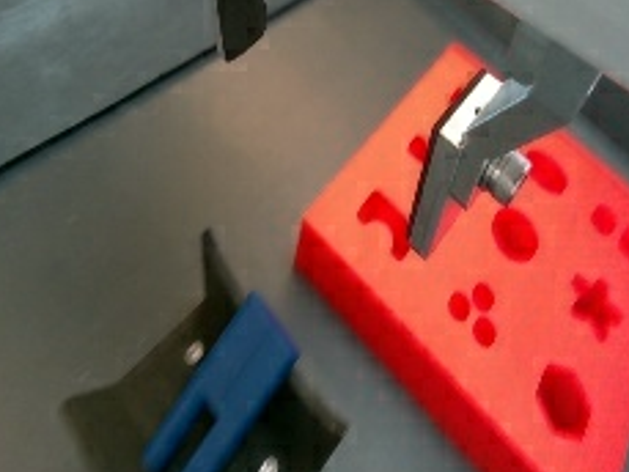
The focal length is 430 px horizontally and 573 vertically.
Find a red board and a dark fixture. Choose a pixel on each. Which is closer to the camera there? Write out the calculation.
Red board: at (512, 292), depth: about 30.4 cm
Dark fixture: at (124, 415), depth: about 26.5 cm
Comparison: 26.5 < 30.4
Answer: dark fixture
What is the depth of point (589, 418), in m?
0.271
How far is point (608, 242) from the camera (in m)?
0.339
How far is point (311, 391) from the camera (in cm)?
24.1
